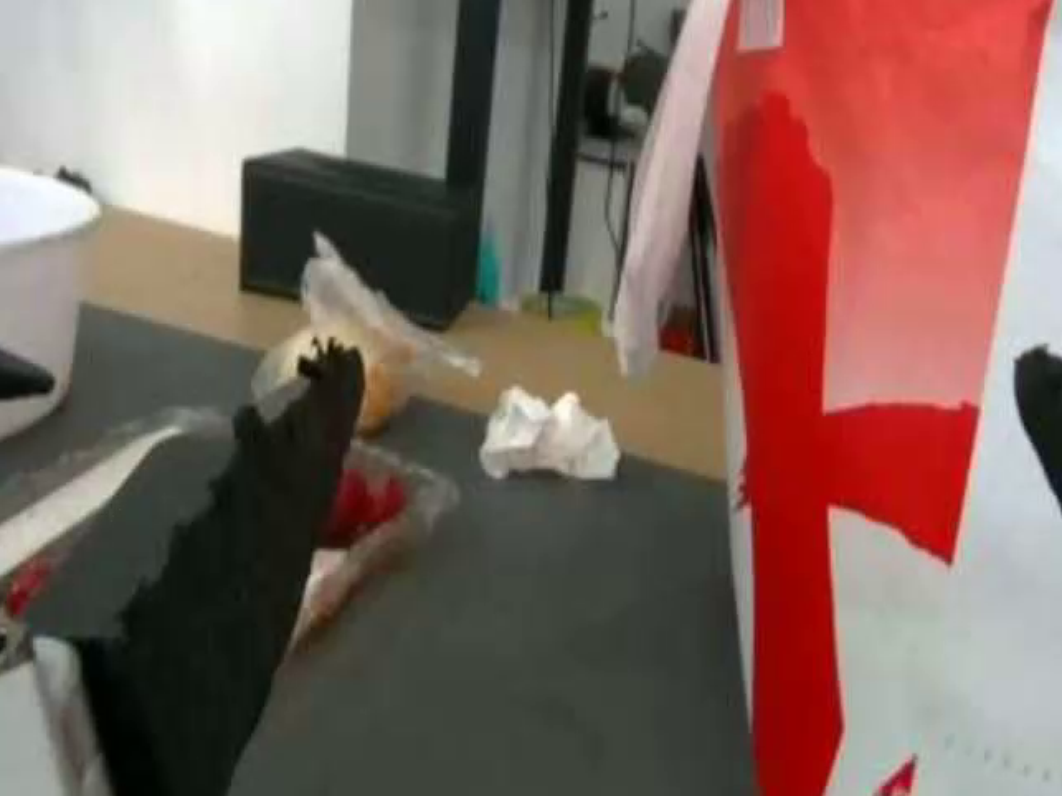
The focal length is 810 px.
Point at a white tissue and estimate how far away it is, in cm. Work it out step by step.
Position in the image: (531, 436)
Endpoints: (488, 432), (613, 434)
Span in the image = √((613 − 488)² + (434 − 432)²) = 125 px
Actual span ≈ 8.9 cm
Depth = focal length × actual span / span in the image = 810 × 8.9 / 125 = 57.7 cm
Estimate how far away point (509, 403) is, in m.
0.567
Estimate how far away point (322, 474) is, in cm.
11.2
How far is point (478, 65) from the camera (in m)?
0.961
